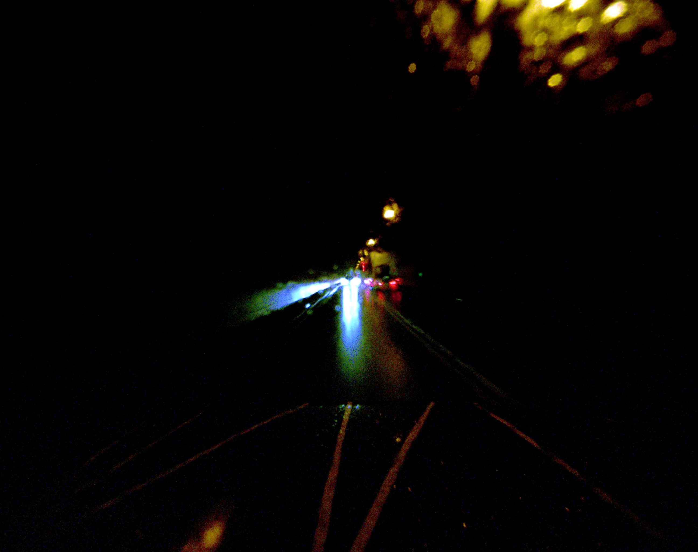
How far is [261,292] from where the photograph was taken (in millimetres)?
9689

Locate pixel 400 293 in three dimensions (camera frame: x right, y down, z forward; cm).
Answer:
(418, 126, 2034)

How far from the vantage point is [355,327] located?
8.12 meters

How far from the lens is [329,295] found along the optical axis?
74.0 feet

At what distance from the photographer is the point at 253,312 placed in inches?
338

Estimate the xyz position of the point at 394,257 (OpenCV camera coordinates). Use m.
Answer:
(3.80, -1.79, 21.07)

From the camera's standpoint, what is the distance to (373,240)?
21081 mm

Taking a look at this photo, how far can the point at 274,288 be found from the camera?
37.6 feet

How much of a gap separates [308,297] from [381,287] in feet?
21.2

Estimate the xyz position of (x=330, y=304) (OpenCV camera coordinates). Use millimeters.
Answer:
(-1191, 1575, 14970)

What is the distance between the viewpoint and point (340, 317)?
10399mm

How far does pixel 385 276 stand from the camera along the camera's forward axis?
65.5 ft

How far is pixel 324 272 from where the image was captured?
31.5 meters

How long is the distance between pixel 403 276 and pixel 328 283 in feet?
53.3
